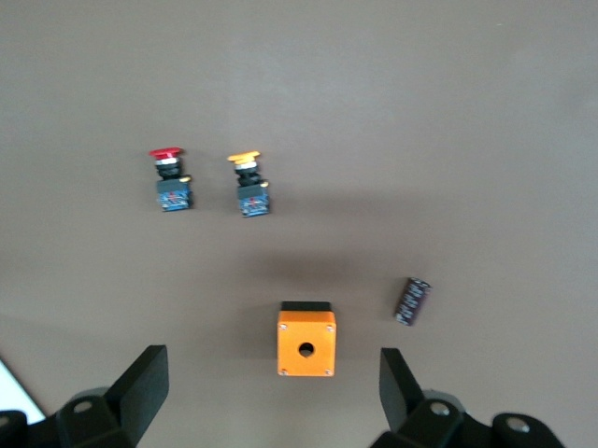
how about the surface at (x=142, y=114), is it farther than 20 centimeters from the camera Yes
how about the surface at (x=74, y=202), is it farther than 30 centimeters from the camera Yes
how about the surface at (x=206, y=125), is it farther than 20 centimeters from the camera Yes
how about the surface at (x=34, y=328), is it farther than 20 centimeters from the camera Yes
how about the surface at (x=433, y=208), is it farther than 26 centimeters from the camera Yes
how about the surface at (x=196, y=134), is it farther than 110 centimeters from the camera No
